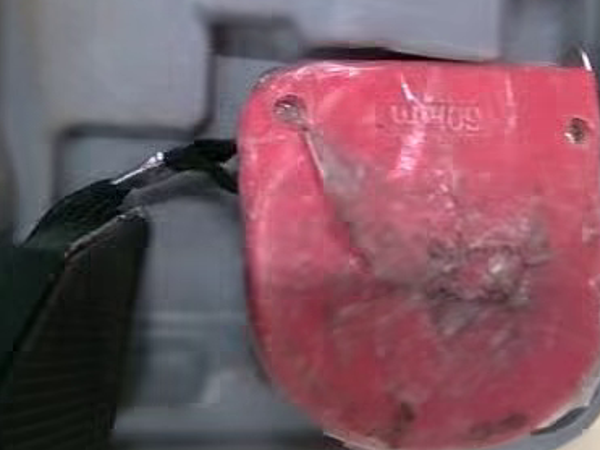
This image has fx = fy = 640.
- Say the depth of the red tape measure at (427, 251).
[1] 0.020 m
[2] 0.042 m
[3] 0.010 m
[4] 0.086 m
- 4
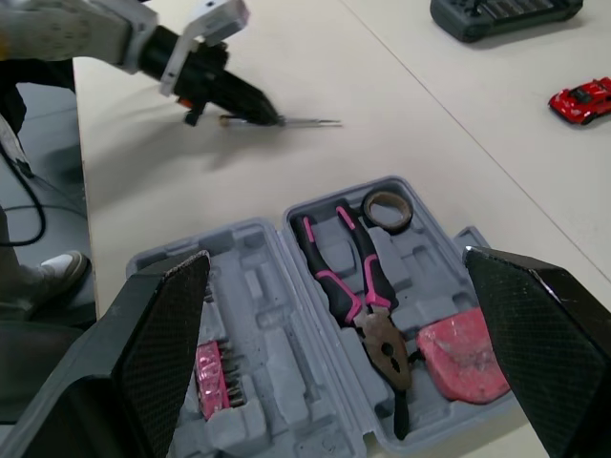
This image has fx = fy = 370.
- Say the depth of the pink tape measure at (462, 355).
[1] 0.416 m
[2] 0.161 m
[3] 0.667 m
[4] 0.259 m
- 4
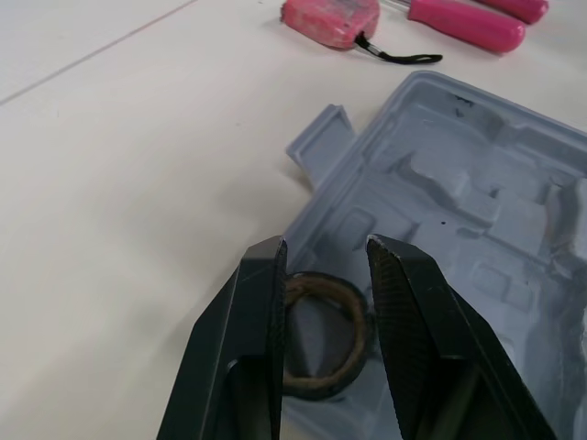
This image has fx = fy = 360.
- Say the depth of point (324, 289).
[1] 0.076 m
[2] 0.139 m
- 2
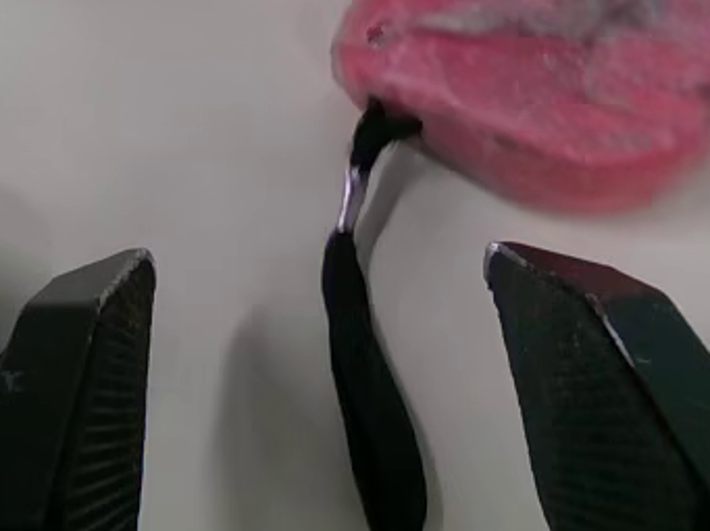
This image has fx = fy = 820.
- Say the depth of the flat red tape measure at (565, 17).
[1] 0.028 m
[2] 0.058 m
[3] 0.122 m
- 3
